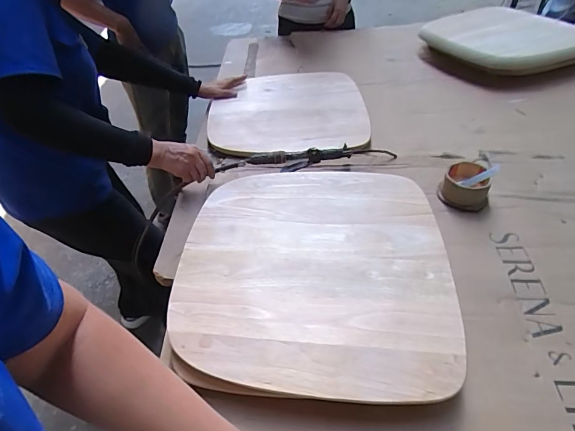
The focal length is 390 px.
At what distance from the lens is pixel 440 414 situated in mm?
508

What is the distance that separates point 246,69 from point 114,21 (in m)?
0.477

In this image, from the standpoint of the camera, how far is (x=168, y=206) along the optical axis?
172.7 centimetres

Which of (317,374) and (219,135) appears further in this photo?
(219,135)

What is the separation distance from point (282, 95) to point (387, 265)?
2.368 feet

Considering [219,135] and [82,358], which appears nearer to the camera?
[82,358]

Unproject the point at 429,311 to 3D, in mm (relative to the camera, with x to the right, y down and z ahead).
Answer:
(194, 132, 556)

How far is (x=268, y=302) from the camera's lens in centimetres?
57.6

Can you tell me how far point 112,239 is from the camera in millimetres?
1027

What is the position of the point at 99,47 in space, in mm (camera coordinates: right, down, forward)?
(-517, -461, 1057)

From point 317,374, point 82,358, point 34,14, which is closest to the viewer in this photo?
point 82,358

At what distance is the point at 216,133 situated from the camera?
1.022 m

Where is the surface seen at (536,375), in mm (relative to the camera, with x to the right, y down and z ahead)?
(327, 212, 542)

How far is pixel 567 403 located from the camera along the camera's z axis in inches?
20.42

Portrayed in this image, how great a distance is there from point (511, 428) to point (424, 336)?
0.141 m

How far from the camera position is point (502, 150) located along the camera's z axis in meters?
0.904

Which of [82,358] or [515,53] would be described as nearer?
[82,358]

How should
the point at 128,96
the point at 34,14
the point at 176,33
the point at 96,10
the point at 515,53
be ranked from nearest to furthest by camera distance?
the point at 34,14 → the point at 515,53 → the point at 96,10 → the point at 128,96 → the point at 176,33

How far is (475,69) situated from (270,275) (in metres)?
0.930

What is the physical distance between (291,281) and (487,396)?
0.962ft

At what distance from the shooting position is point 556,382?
1.763 ft

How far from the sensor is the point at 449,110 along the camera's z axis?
108.6cm

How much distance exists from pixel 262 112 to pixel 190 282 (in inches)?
23.49
